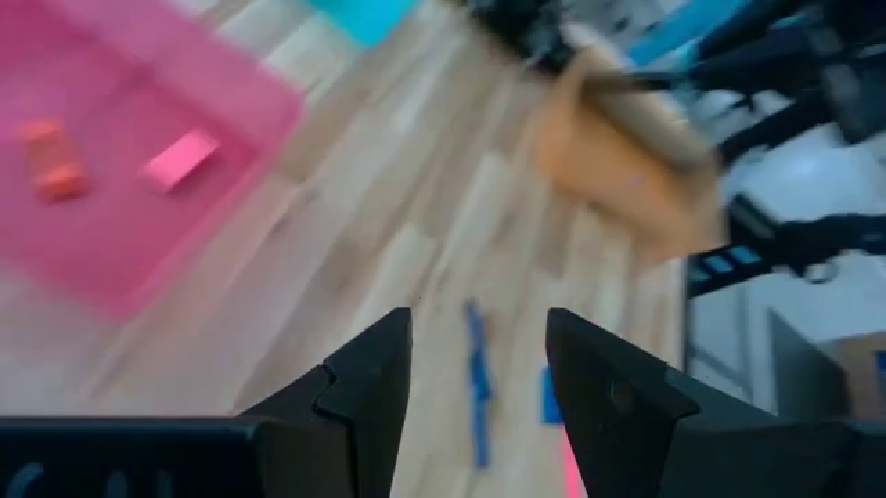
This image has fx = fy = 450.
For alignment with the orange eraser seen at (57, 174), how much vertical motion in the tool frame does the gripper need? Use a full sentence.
In the wrist view, the vertical jog that puts the tool tip in line with the orange eraser seen at (57, 174) is 7 mm up.
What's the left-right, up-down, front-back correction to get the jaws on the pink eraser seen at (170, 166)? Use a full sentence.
I can touch the pink eraser seen at (170, 166) with my fingertips by moving 205 mm to the left, 6 mm up and 219 mm forward.
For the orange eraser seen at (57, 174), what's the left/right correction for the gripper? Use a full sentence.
The side offset from the fingertips to the orange eraser seen at (57, 174) works out to 253 mm to the left.
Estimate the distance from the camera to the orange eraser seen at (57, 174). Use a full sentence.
The scene depth at the orange eraser seen at (57, 174) is 277 mm.
